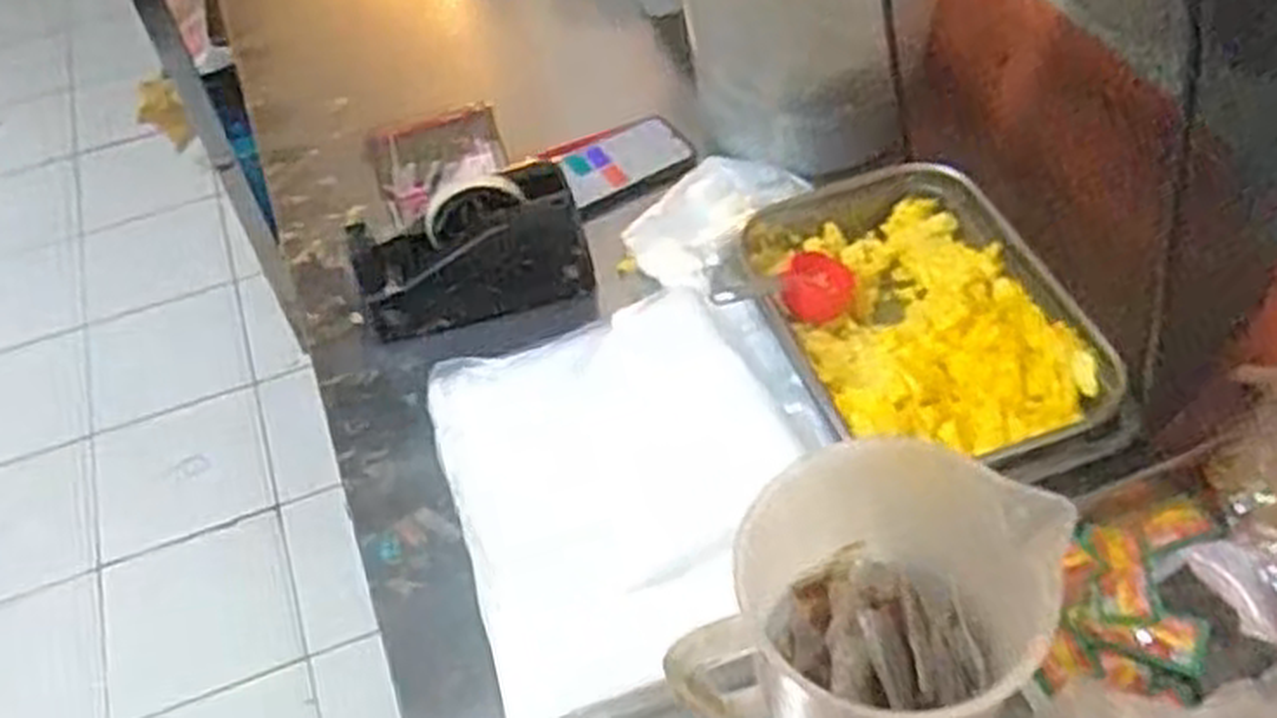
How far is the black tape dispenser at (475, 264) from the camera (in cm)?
90.8
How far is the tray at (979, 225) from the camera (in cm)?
83.7
